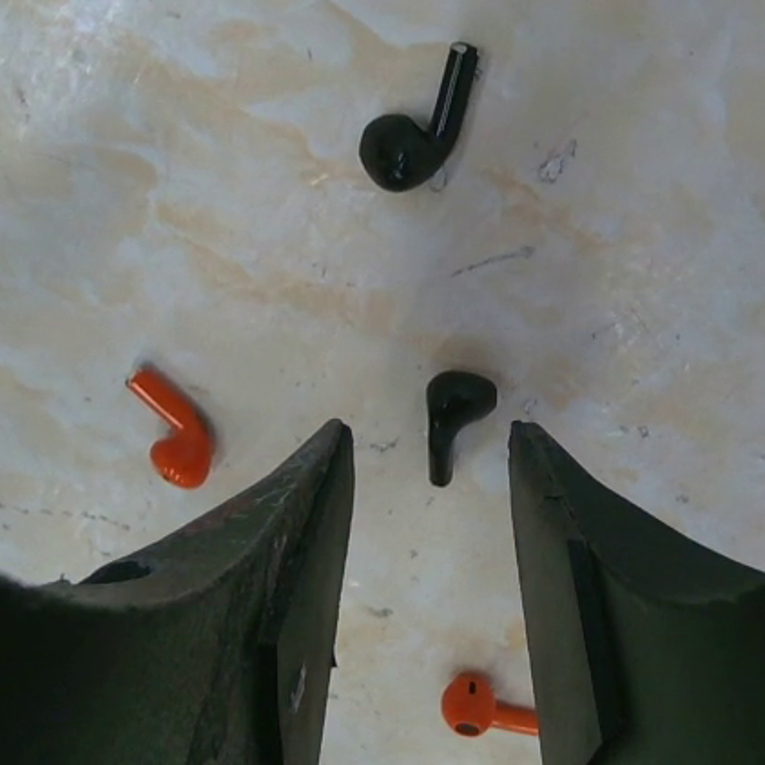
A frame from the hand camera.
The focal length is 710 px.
<question>Under 7.4 cm from my fingertips to the black earbud at (x=403, y=156)?</question>
<answer>yes</answer>
